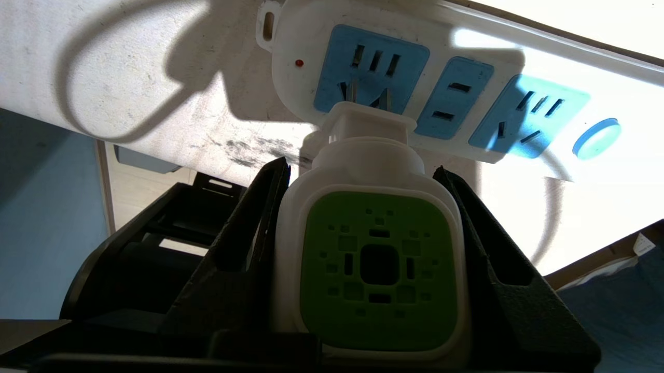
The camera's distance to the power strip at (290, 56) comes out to twelve centimetres.
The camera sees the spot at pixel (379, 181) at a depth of nine centimetres.
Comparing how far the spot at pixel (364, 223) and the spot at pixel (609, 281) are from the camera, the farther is the spot at pixel (609, 281).
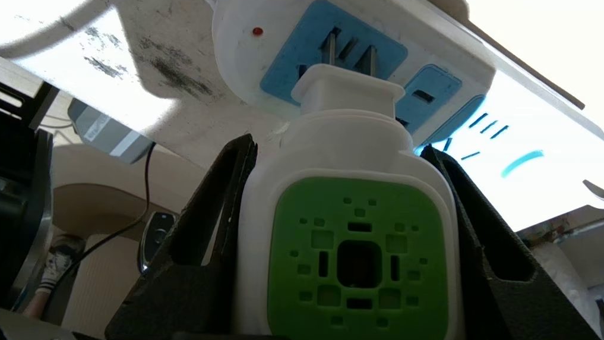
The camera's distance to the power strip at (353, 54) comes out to twelve centimetres.
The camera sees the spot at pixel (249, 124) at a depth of seventeen centimetres.
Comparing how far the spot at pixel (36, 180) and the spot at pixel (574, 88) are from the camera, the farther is the spot at pixel (36, 180).
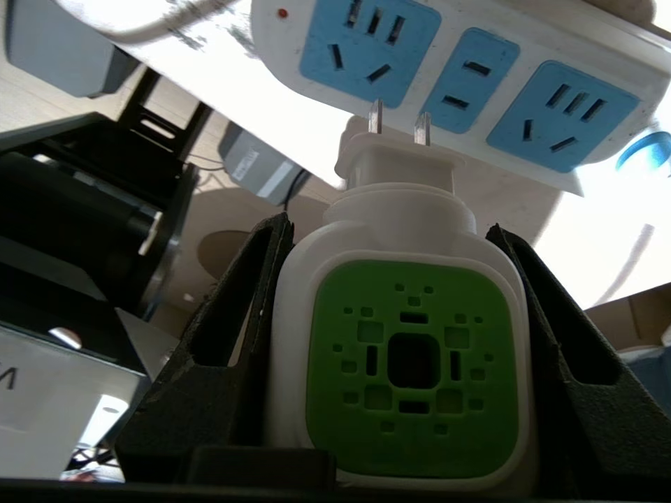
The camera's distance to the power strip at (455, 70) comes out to fourteen centimetres.
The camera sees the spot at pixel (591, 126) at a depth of fourteen centimetres.
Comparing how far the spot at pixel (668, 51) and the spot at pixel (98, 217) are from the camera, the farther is the spot at pixel (98, 217).
